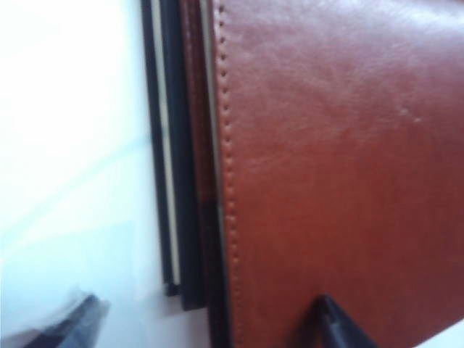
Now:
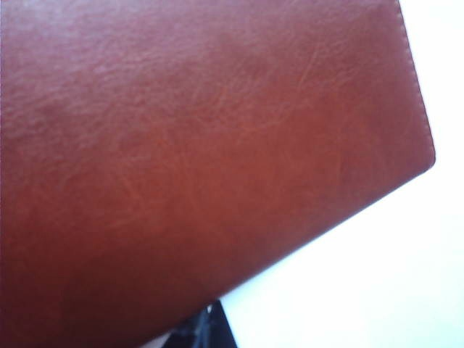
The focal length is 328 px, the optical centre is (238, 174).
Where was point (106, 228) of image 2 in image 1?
[453, 261]
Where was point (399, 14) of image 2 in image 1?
out of view
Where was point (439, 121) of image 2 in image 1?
out of view
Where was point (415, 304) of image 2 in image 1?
out of view
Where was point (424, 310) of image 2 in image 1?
out of view
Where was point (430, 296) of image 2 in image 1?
out of view
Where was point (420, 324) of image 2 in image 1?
out of view
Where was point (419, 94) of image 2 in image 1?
out of view
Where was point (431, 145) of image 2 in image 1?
out of view
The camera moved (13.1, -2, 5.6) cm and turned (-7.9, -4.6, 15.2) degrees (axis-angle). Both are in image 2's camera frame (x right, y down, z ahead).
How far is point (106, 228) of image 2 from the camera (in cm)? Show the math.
Same point in image 1: (453, 261)
Lens distortion: small
Without the rotation = (453, 261) rotated by (7.9, 4.6, -15.2) degrees = (499, 153)
Parallax in x = 499 - 106 = 393 px
Pixels from centre = 499 - 238 = 261 px
Depth = (focal length * move right - pixels from centre * move ahead) / parallax = (328 * 13.1 - 261 * 5.6) / 393 = (4296.8 - 1461.6) / 393 = 2835.2 / 393 = 7.2 cm
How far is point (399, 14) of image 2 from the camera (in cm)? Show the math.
Same point in image 1: out of view, so can't triangulate
Depth by eye ~ 11.0 cm
